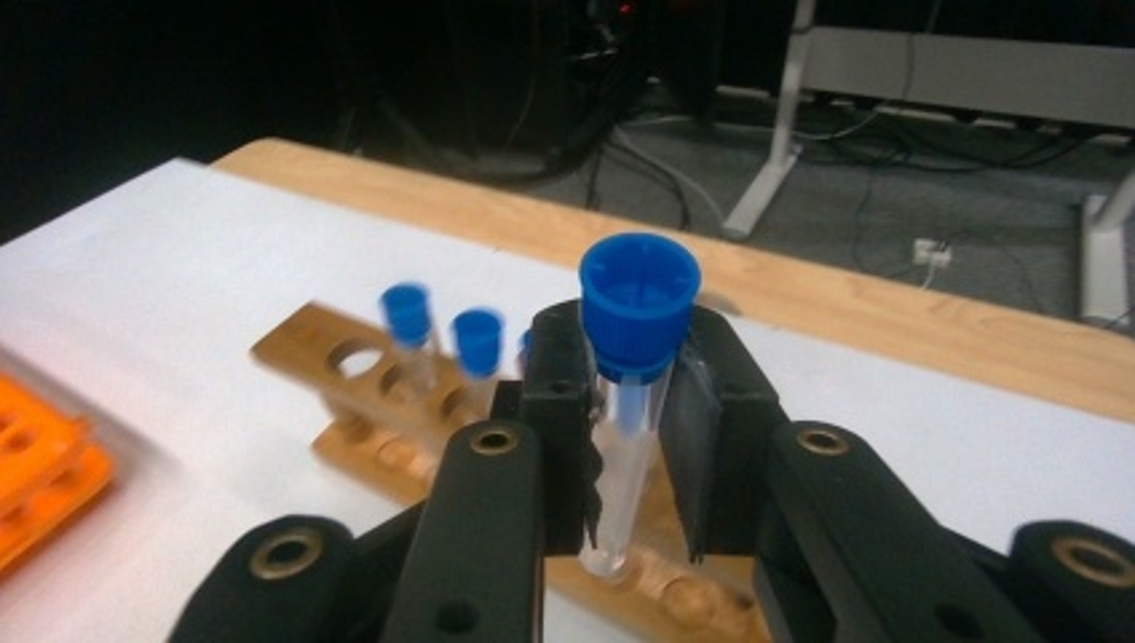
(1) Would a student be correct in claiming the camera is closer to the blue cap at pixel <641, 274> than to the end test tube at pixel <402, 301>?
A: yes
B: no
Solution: A
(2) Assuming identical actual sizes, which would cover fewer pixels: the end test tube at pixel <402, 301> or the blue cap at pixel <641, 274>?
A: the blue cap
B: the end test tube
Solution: B
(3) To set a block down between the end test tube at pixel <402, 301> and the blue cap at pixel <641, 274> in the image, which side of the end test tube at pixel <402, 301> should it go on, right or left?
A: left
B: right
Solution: B
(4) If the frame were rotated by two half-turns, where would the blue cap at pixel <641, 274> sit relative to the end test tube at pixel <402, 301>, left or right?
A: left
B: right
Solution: B
